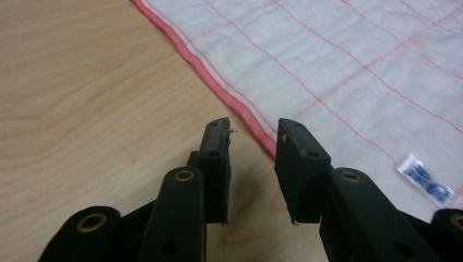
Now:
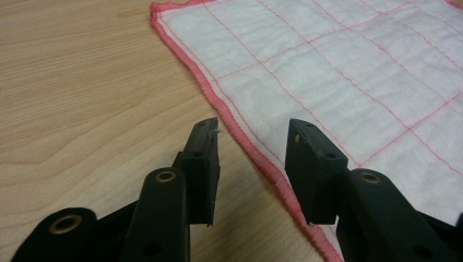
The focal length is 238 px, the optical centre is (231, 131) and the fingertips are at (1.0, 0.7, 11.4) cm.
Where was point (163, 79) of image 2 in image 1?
[142, 43]
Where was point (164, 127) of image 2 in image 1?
[145, 81]
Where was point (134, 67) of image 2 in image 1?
[116, 35]
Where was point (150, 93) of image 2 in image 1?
[131, 56]
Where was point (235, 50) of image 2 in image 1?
[207, 14]
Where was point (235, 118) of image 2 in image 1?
[208, 70]
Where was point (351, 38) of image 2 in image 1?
out of view
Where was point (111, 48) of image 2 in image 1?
[95, 21]
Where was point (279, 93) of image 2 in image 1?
[247, 45]
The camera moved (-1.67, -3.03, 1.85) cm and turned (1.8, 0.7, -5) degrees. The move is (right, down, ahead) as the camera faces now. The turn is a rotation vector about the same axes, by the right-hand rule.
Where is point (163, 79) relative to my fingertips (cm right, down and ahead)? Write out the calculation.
Match in image 1: (142, 43)
Lens distortion: small
With the camera's turn undone = (142, 43) rotated by (-1.8, -0.7, 5) degrees = (147, 44)
Shift in y = 44 − 79 = -35 px
Pixels from centre = 44 − 131 = -87 px
Depth = (focal length × move down − pixels from centre × move ahead) ÷ shift = (238 × (-3.03) − (-87) × 1.85) ÷ (-35) = (-721.14 − (-160.95)) ÷ (-35) = -560.19 ÷ (-35) = 16.0 cm
Right of the camera = (x − centre x) × depth ÷ focal length = (163 − 231) × 16.0 ÷ 238 = -4.6 cm
Down from the camera = (y − centre y) × depth ÷ focal length = (79 − 131) × 16.0 ÷ 238 = -3.5 cm
Offset = (right, down, depth) − fingertips = (-4.6, -3.5, 16.0) − (1.0, 0.7, 11.4) = (-5.6, -4.2, 4.6) cm
Would the fingertips close on that exact spot? no
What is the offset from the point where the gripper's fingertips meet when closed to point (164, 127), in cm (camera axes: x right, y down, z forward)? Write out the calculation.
Match in image 1: (145, 81)
Lens distortion: small
With the camera's turn undone = (145, 81) rotated by (-1.8, -0.7, 5) degrees = (147, 81)
Shift in y = 81 − 127 = -46 px
Pixels from centre = 81 − 131 = -50 px
Depth = (focal length × move down − pixels from centre × move ahead) ÷ shift = (238 × (-3.03) − (-50) × 1.85) ÷ (-46) = (-721.14 − (-92.5)) ÷ (-46) = -628.64 ÷ (-46) = 13.7 cm
Right of the camera = (x − centre x) × depth ÷ focal length = (164 − 231) × 13.7 ÷ 238 = -3.9 cm
Down from the camera = (y − centre y) × depth ÷ focal length = (127 − 131) × 13.7 ÷ 238 = -0.2 cm
Offset = (right, down, depth) − fingertips = (-3.9, -0.2, 13.7) − (1.0, 0.7, 11.4) = (-4.9, -0.9, 2.3) cm
Would the fingertips close on that exact spot? no
